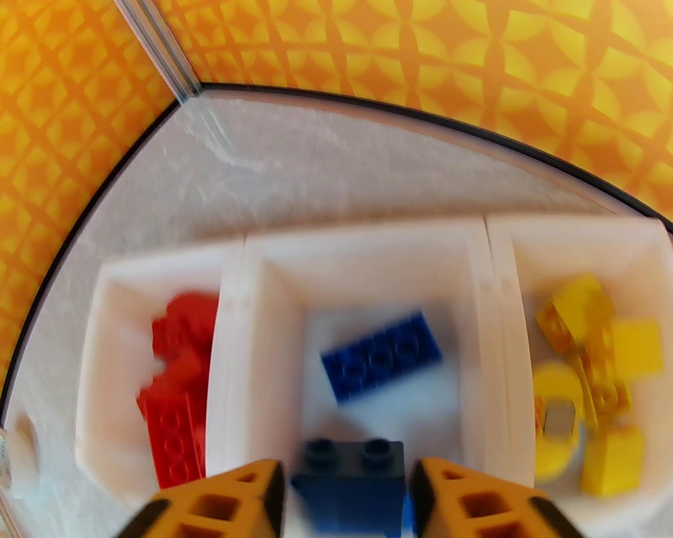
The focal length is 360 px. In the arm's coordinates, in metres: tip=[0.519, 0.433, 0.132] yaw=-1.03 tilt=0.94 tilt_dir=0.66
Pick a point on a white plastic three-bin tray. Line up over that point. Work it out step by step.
White plastic three-bin tray: at (362, 247)
Spot straight below the gripper: (378, 453)
Error right in the image ≈ 0.002 m
Error up in the image ≈ 0.096 m
Image right, in the arm's axes = (cos(yaw), sin(yaw)) = (cos(-1.03), sin(-1.03)) = (0.515, -0.857)
Image up, in the arm's axes = (-sin(yaw), cos(yaw)) = (0.857, 0.515)
Move = error right × image right + error up × image up = 0.002 × (0.515, -0.857) + 0.096 × (0.857, 0.515) = (0.083, 0.048) m
Target = tip + move = (0.519, 0.433) + (0.083, 0.048) = (0.602, 0.481) m
Length of the move = √(0.083² + 0.048²) = 0.096 m
Lined up before the move (within 0.02 m)? 0.096 ≥ 0.02, so no
